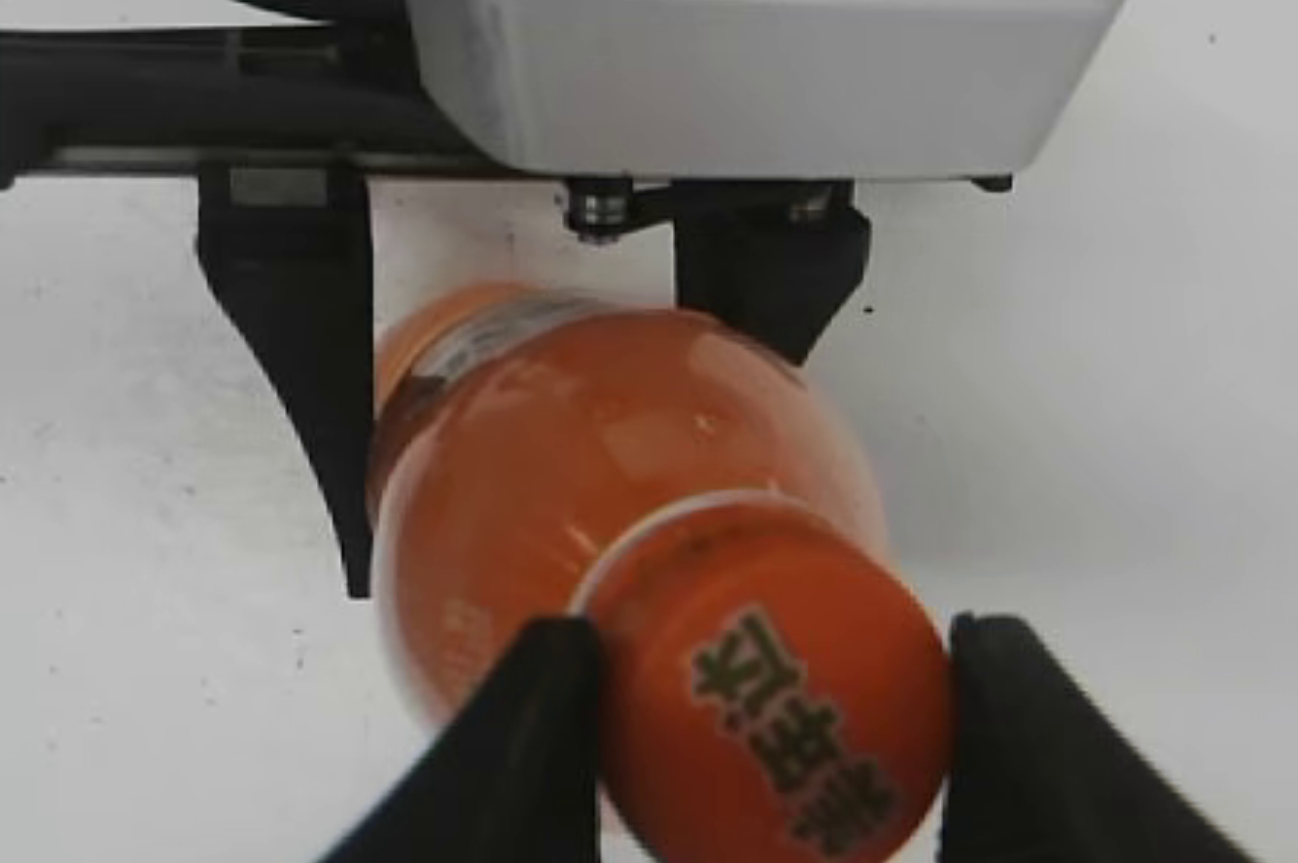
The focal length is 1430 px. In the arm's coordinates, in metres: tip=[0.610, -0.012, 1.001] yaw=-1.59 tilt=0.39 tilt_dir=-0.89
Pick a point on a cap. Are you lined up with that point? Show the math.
Cap: at (780, 730)
Where the gripper would land: (777, 737)
Offset right in the image ≈ -0.004 m
Offset up in the image ≈ 0.006 m
Image right, in the arm's axes = (cos(yaw), sin(yaw)) = (cos(-1.59), sin(-1.59)) = (-0.019, -1.000)
Image up, in the arm's axes = (-sin(yaw), cos(yaw)) = (1.000, -0.019)
Move = offset right × image right + offset up × image up = -0.004 × (-0.019, -1.000) + 0.006 × (1.000, -0.019) = (0.006, 0.004) m
New position = tip + move = (0.610, -0.012) + (0.006, 0.004) = (0.616, -0.008) m
Length of the move = √(0.006² + 0.004²) = 0.007 m
Lined up (within 0.02 m)? 0.007 < 0.02, so yes
